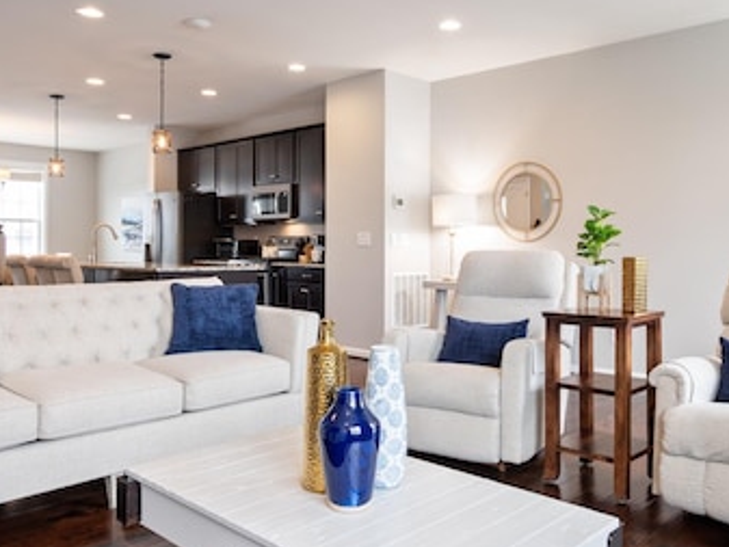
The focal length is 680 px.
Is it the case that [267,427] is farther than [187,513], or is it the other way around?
[267,427]

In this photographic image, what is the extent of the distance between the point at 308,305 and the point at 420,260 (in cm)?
138

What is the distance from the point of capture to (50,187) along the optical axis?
10.9 m

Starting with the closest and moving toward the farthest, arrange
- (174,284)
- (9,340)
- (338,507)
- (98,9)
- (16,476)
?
(338,507) < (16,476) < (9,340) < (174,284) < (98,9)

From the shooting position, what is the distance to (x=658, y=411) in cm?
269

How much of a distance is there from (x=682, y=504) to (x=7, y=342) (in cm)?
288

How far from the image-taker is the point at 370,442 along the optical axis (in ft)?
5.30

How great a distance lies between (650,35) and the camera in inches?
192

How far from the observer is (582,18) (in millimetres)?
4535

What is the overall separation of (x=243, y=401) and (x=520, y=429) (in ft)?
4.24

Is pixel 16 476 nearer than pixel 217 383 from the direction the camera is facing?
Yes

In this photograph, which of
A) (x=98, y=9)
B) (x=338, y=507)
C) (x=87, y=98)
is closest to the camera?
(x=338, y=507)

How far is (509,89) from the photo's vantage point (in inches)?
227

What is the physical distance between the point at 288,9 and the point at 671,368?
10.8 feet

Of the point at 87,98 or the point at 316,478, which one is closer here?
the point at 316,478

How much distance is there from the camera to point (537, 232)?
566cm

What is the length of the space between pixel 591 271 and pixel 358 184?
11.3 ft

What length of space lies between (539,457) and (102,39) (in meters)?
4.38

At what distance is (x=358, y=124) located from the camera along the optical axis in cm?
626

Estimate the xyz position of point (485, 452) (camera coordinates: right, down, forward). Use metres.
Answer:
(0.56, 0.82, 3.12)

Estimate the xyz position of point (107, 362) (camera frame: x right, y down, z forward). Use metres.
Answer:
(-1.22, 0.42, 3.29)

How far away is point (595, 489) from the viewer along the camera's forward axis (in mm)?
2971

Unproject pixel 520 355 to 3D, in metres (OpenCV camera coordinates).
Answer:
(0.71, 0.37, 3.07)
